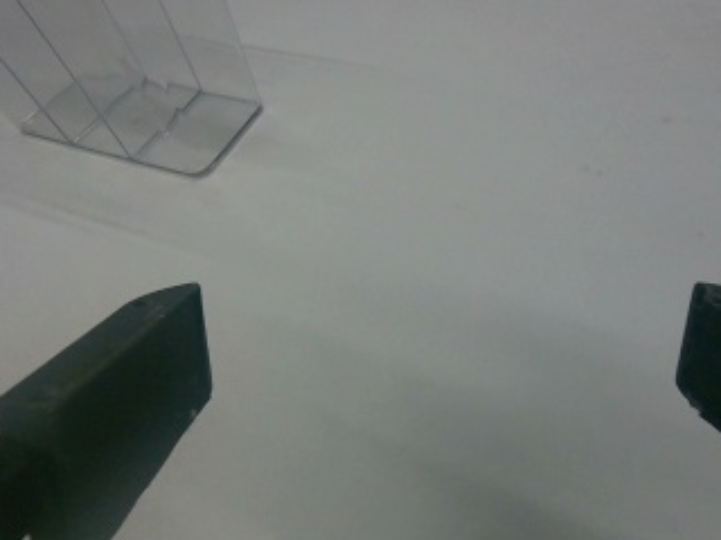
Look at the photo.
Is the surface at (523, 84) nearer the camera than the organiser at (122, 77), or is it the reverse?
The organiser at (122, 77)
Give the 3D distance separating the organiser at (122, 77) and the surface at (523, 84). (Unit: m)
0.184 m
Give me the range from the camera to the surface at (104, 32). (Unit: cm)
19.0 cm
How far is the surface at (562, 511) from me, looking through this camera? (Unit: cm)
13.3 cm
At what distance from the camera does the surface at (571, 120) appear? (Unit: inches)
8.8 in
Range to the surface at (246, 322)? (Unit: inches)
7.3 in
